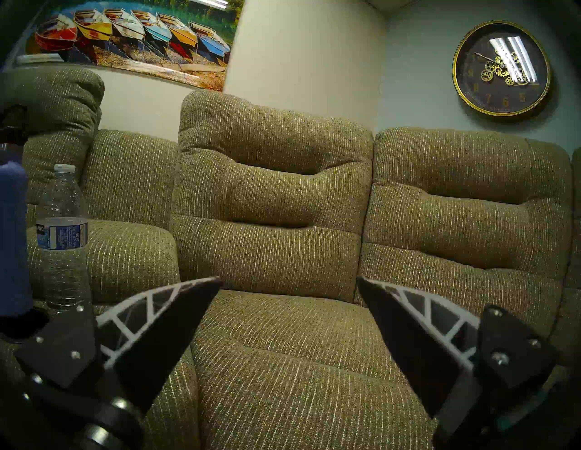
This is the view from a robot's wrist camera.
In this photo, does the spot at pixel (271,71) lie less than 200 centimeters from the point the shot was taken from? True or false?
True
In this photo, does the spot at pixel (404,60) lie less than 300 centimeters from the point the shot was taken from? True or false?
True
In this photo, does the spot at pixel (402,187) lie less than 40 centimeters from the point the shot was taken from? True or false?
False
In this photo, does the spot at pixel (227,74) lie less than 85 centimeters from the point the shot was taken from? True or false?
False
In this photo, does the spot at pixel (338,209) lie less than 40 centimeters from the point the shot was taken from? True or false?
False
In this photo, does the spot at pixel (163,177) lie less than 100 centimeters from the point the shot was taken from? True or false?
True
